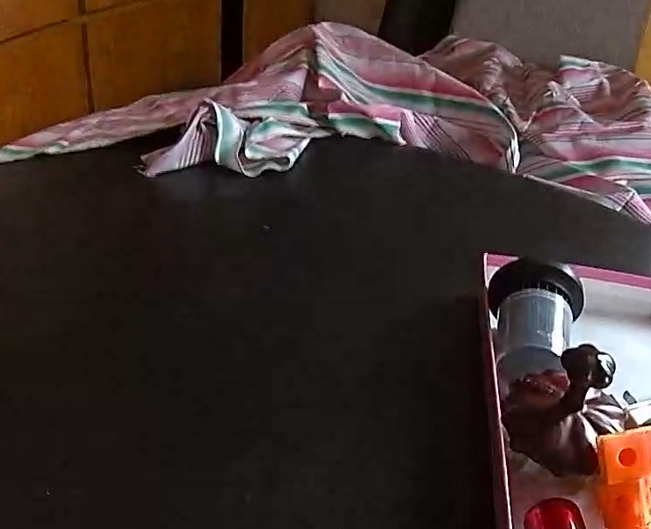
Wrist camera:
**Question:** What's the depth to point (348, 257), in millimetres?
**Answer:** approx. 414 millimetres

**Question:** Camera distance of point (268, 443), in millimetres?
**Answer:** approx. 266 millimetres

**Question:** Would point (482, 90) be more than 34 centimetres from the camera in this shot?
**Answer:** yes

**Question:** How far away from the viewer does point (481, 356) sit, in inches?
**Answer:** approx. 12.5 inches

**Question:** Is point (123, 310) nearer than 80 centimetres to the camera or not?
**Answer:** yes

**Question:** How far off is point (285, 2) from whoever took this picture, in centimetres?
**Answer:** approx. 133.7 centimetres

